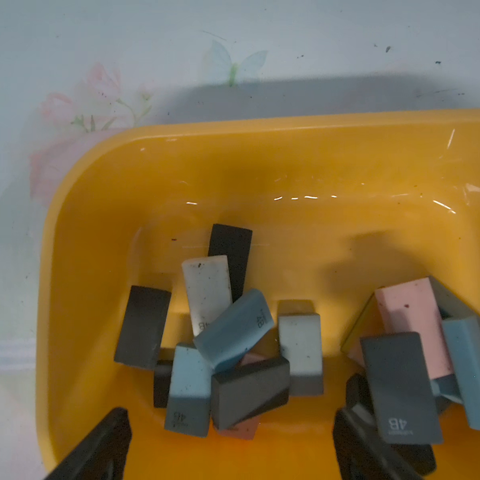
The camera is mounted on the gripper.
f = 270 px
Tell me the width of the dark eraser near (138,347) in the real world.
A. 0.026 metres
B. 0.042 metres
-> A. 0.026 metres
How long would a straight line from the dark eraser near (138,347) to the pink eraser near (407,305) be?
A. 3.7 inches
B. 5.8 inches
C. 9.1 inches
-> B. 5.8 inches
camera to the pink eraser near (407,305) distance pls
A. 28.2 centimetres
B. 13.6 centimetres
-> B. 13.6 centimetres
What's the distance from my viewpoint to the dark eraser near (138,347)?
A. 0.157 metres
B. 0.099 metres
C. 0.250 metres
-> A. 0.157 metres
